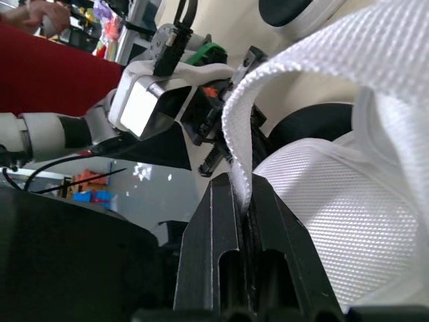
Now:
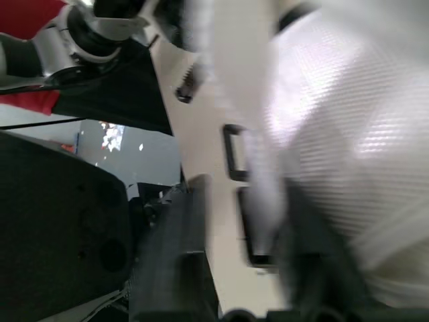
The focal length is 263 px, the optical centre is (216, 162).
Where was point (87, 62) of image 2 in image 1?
[126, 133]
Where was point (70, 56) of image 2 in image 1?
[113, 129]
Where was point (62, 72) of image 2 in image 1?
[107, 141]
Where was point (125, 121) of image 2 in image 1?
[156, 161]
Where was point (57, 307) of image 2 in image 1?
out of view
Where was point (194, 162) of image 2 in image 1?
hidden
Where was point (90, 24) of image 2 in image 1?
hidden
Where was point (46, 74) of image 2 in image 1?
[94, 143]
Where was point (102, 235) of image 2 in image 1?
[138, 288]
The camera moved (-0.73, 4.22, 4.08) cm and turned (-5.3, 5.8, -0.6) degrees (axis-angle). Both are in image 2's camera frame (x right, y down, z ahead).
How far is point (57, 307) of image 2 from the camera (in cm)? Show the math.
Same point in image 1: out of view, so can't triangulate
Depth ≈ 19.6 cm
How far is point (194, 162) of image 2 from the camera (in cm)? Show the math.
Same point in image 1: hidden, so can't triangulate
Depth ≈ 23.2 cm
